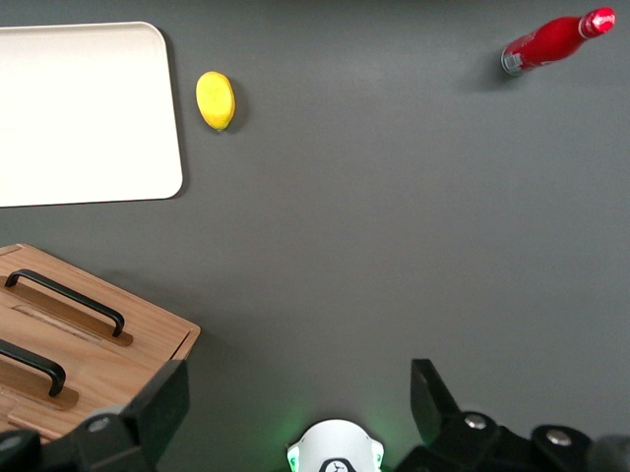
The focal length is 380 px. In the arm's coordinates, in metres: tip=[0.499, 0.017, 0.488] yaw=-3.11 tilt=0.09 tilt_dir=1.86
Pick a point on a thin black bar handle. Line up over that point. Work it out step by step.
Thin black bar handle: at (10, 349)
Where the gripper would land: (308, 205)
Gap right in the picture ≈ -0.325 m
Gap up in the picture ≈ -0.114 m
Picture right, in the arm's axes = (cos(yaw), sin(yaw)) = (cos(-3.11), sin(-3.11)) = (-1.000, -0.032)
Picture up, in the arm's axes = (-sin(yaw), cos(yaw)) = (0.032, -1.000)
Move = gap right * picture right + gap up * picture up = -0.325 * (-1.000, -0.032) + (-0.114) * (0.032, -1.000) = (0.321, 0.124) m
Target = tip + move = (0.499, 0.017) + (0.321, 0.124) = (0.820, 0.141) m
Length of the move = sqrt(0.321^2 + 0.124^2) = 0.344 m
Lined up before the move (within 0.02 m)? 0.344 >= 0.02, so no
